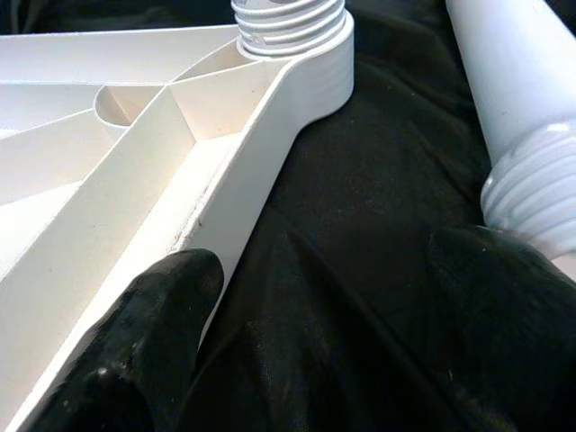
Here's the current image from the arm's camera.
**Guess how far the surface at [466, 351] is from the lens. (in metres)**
0.08 m

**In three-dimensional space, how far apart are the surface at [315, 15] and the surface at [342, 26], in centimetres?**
2 cm

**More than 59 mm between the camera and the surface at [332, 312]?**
yes

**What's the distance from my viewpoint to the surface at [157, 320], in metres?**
0.07 m

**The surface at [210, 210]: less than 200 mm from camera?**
yes

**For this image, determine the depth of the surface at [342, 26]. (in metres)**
0.17 m

